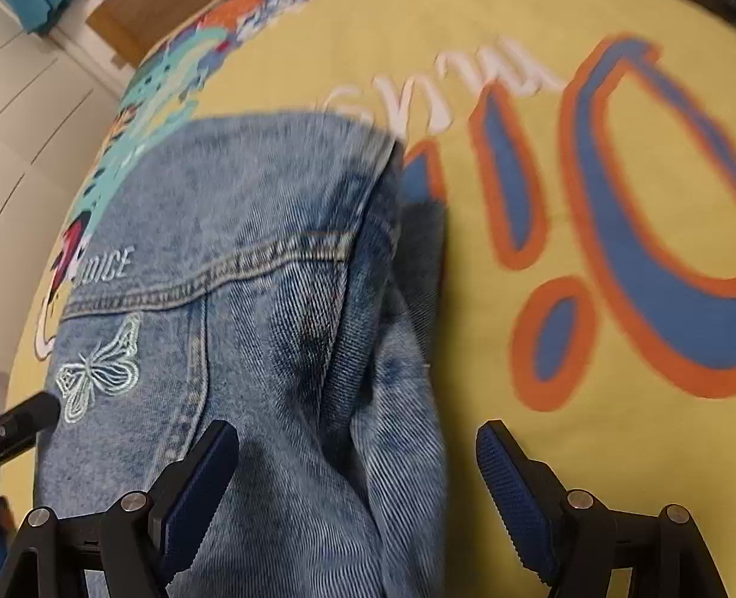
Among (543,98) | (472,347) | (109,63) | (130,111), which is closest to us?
(472,347)

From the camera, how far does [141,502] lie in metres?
0.065

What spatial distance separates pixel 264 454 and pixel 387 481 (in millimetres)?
42

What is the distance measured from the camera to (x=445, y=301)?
0.160m

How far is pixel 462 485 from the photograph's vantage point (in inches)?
4.77

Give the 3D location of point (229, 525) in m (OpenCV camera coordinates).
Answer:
(-0.046, 0.074, 0.098)

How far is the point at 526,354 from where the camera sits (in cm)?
13.2

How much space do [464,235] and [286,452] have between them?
12.3 cm

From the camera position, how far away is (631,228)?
13.0 centimetres

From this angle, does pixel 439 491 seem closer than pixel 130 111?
Yes

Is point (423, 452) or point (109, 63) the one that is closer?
point (423, 452)

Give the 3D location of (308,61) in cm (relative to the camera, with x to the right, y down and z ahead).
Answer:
(-7.1, -29.2, 37.9)

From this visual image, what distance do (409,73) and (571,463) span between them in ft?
0.976

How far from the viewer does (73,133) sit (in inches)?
43.37

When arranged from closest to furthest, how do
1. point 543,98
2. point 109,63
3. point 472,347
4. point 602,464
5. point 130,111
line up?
point 602,464 < point 472,347 < point 543,98 < point 130,111 < point 109,63

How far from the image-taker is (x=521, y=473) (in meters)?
0.081

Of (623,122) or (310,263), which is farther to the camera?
(623,122)

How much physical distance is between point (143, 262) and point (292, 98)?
0.848 ft

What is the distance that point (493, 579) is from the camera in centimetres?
9.8

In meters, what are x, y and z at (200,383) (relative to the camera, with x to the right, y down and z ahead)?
(-0.066, 0.032, 0.131)

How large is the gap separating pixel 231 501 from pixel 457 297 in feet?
0.397

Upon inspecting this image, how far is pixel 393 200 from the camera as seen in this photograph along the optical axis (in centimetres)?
13.9

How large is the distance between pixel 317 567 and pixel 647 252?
17.2 cm
